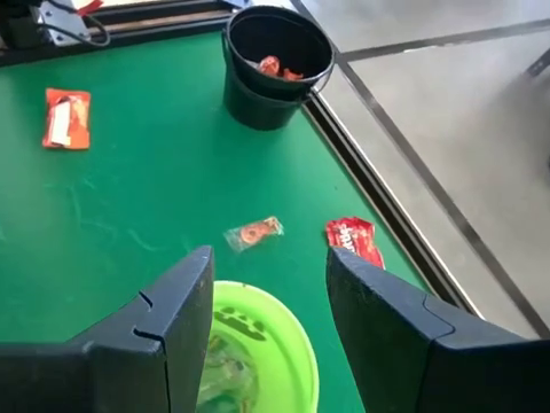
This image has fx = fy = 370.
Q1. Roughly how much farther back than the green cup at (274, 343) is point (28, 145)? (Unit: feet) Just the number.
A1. 0.3

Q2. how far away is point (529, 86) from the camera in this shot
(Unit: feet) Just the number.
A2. 8.1

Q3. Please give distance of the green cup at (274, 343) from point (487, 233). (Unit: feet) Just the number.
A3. 5.6

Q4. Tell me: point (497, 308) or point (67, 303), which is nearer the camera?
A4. point (67, 303)

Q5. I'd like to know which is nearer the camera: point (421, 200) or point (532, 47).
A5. point (421, 200)

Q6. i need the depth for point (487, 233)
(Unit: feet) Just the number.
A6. 5.8

